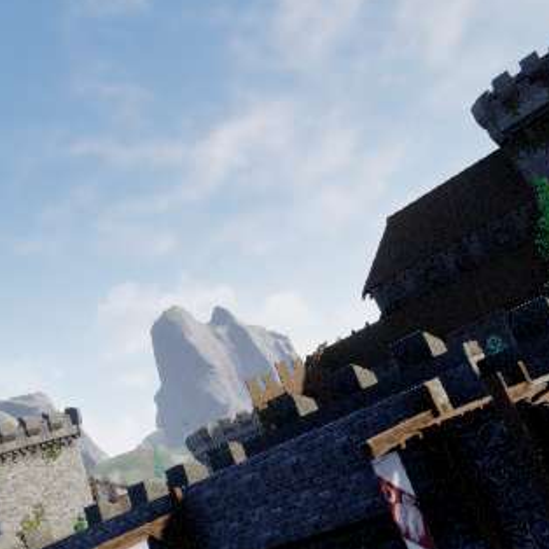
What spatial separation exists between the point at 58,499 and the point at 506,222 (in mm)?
51235

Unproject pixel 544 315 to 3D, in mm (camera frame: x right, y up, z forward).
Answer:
(7975, -1176, 15696)

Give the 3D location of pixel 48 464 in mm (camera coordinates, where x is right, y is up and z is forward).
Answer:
(-22976, -19575, 60629)

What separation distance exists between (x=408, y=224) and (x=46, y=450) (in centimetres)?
4420

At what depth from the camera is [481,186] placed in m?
41.8

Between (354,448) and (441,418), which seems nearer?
(441,418)

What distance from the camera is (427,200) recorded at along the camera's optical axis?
45.8m

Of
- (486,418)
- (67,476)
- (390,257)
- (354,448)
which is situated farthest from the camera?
(67,476)

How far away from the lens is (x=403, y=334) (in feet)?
136

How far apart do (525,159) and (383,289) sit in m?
14.7

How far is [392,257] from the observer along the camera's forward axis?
4545 cm

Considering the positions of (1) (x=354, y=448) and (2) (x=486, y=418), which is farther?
(1) (x=354, y=448)

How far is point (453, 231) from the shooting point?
137 feet

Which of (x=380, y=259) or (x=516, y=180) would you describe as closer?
(x=516, y=180)

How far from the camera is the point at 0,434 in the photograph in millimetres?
57821

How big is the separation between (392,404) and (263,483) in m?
5.16

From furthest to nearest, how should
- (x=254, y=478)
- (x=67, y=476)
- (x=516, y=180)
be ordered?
(x=67, y=476) → (x=516, y=180) → (x=254, y=478)

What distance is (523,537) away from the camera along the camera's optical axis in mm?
12571

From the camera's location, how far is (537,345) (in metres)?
15.6

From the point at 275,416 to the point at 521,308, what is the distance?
410 inches

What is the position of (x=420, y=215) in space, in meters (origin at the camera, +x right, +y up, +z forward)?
(12.39, 4.93, 45.45)

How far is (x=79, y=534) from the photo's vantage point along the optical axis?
22565mm

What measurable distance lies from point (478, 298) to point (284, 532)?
1034 inches
